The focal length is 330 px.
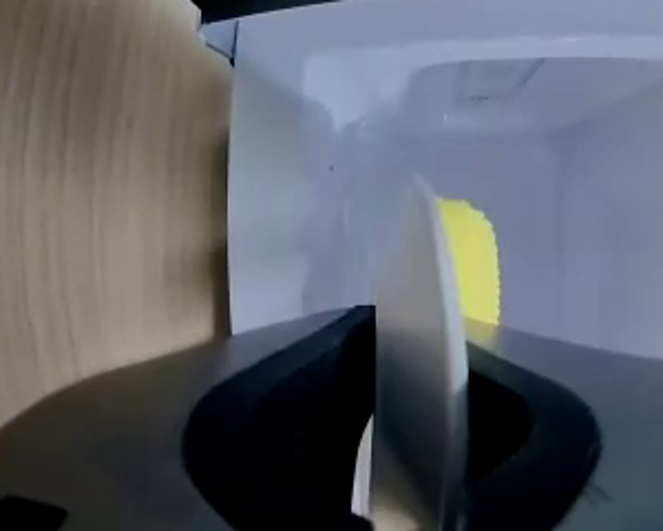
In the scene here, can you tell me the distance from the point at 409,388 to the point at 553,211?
0.256 metres

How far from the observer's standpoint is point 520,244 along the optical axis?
0.927 feet

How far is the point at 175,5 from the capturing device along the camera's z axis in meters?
0.076

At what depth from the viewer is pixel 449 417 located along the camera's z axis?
0.080 meters

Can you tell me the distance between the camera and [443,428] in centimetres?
8.2

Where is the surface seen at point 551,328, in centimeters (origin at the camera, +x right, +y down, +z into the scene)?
(20.3, 7.2, 29.1)

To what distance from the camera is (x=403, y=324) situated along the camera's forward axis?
10.0 centimetres

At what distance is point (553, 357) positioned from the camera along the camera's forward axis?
69 millimetres

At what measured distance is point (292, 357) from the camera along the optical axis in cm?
8.6

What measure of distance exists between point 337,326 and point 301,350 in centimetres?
1.7

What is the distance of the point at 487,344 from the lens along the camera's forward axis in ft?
0.268

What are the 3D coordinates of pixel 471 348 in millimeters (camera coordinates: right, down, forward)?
(34, 22, 82)

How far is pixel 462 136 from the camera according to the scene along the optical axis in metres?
0.266

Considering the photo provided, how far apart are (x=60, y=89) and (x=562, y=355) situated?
0.415 ft

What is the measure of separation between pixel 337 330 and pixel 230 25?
0.351ft

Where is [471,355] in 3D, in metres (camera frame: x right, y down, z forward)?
(0.033, 0.023, 0.081)
